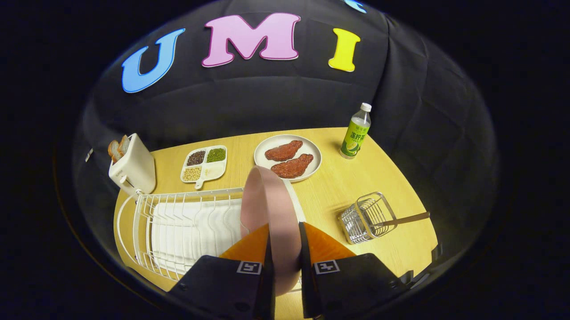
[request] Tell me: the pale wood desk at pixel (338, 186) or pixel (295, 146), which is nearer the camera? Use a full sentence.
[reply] Measured from the camera, the closer of the pale wood desk at pixel (338, 186) and pixel (295, 146) is the pale wood desk at pixel (338, 186).
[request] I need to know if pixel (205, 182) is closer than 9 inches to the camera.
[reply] No
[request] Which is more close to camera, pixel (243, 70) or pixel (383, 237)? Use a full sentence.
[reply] Comparing how far pixel (243, 70) and pixel (383, 237) are from the camera, the nearer is pixel (383, 237).
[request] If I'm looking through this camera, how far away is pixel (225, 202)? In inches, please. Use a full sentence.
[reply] The camera sees pixel (225, 202) at a depth of 12.7 inches.
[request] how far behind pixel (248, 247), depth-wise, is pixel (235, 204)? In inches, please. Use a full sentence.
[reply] From the camera, pixel (235, 204) is more distant than pixel (248, 247) by 9.2 inches.
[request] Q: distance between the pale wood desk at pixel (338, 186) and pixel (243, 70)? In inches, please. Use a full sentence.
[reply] Taking depth into account, the pale wood desk at pixel (338, 186) and pixel (243, 70) are 20.8 inches apart.
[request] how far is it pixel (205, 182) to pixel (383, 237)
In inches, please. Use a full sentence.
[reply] Taking depth into account, pixel (205, 182) and pixel (383, 237) are 20.2 inches apart.
